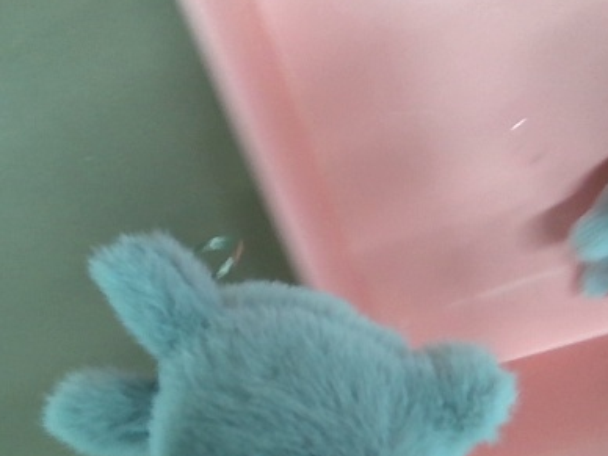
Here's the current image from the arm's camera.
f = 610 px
<question>I need to know which of the plush toy @ (295, 434) and the pink bin @ (452, 138) is farther from the camera.</question>
<answer>pink bin</answer>
<question>I need to know which of the surface at (437, 304) and the surface at (187, 419) is farther from the camera.</question>
<answer>surface at (437, 304)</answer>
<question>I need to know which of the surface at (54, 21) and the surface at (180, 311) is farther from the camera.</question>
<answer>surface at (54, 21)</answer>
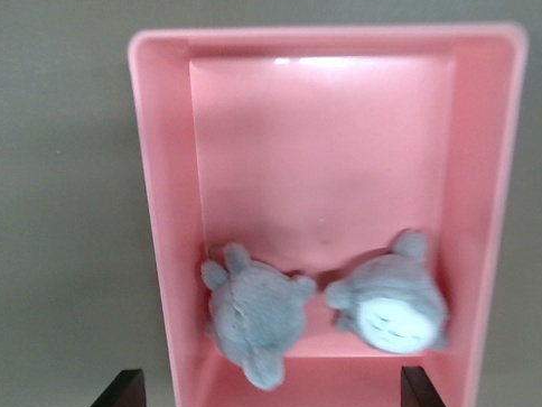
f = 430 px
<question>I need to know which of the surface at (508, 75) and the surface at (47, 193) is farther from the camera.</question>
<answer>surface at (47, 193)</answer>
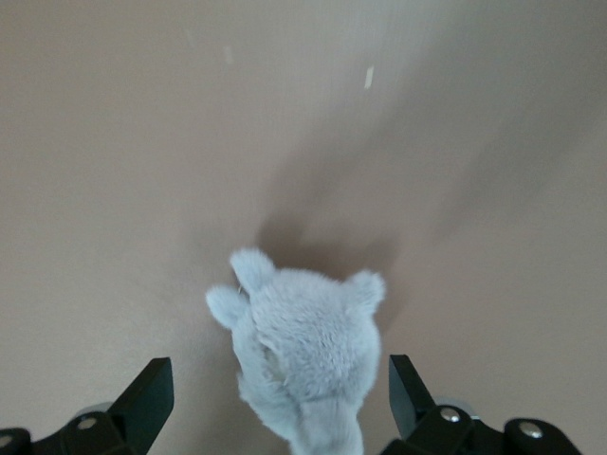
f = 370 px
<question>I need to know which of the surface at (542, 47) and the surface at (353, 359) is farther from the camera.</question>
<answer>surface at (542, 47)</answer>
